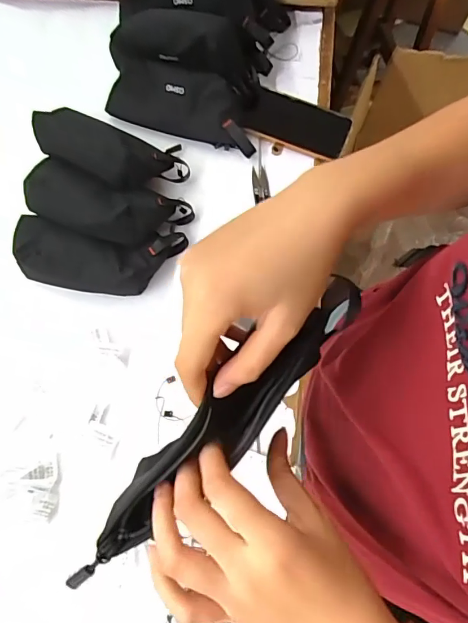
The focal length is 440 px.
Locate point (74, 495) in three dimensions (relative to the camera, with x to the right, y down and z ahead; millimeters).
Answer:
(-182, 210, 502)

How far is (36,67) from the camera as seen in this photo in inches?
29.14

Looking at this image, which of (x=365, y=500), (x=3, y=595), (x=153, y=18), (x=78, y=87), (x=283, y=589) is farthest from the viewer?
(x=78, y=87)

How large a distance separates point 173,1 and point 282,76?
0.176 m

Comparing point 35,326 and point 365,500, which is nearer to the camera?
point 365,500

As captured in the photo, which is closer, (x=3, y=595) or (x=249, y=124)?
(x=3, y=595)

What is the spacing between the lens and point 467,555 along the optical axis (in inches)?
8.52

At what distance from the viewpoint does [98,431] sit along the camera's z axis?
51.3 cm

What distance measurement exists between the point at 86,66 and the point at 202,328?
683mm

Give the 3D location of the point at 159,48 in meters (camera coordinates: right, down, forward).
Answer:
(-0.099, -0.350, 0.586)

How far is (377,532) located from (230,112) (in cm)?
52.5

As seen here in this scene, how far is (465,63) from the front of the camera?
88.6 centimetres

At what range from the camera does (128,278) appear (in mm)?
532

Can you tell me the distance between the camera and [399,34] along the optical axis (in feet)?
5.125

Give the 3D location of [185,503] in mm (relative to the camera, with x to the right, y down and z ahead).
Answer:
(-26, 102, 234)

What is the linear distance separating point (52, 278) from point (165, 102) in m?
0.284

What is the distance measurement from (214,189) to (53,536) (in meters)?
0.463

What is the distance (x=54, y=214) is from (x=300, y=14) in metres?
0.484

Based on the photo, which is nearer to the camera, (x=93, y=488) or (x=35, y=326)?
(x=93, y=488)

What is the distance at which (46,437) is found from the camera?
51.5 cm

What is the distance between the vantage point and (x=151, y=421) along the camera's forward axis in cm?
51.6

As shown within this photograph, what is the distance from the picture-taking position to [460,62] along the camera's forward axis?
883 mm

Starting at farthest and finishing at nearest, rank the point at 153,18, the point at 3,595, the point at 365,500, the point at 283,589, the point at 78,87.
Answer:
the point at 78,87 → the point at 153,18 → the point at 3,595 → the point at 365,500 → the point at 283,589
